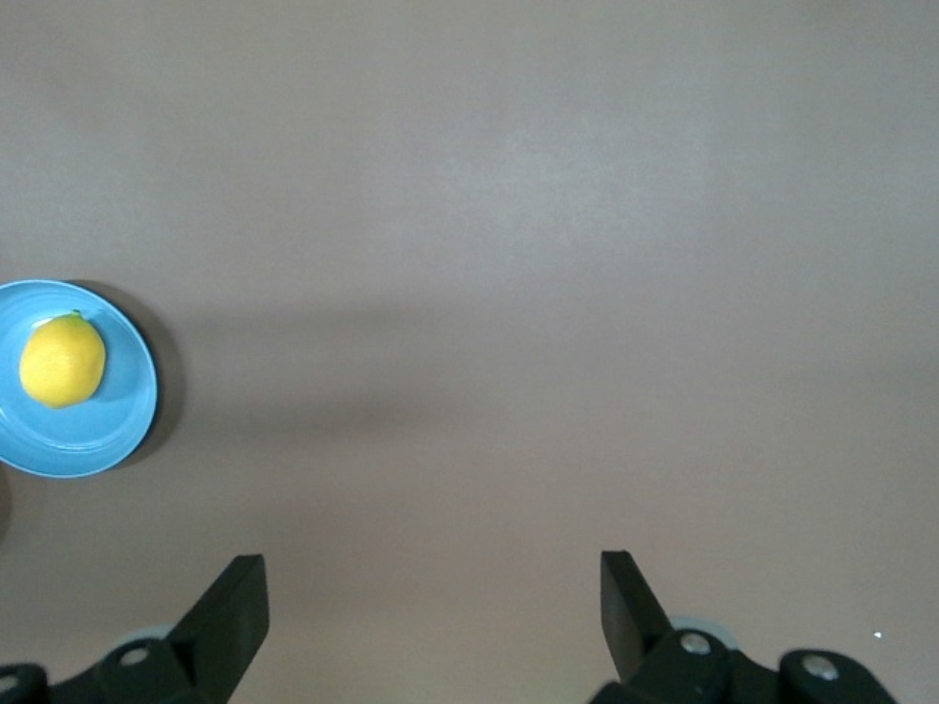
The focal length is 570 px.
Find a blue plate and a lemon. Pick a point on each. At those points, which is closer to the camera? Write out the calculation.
Blue plate: pixel (82, 439), depth: about 57.6 cm
Lemon: pixel (63, 352), depth: about 50.9 cm
Comparison: 50.9 < 57.6
Answer: lemon
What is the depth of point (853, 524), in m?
0.624
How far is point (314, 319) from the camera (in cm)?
56.9
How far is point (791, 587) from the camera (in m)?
0.638
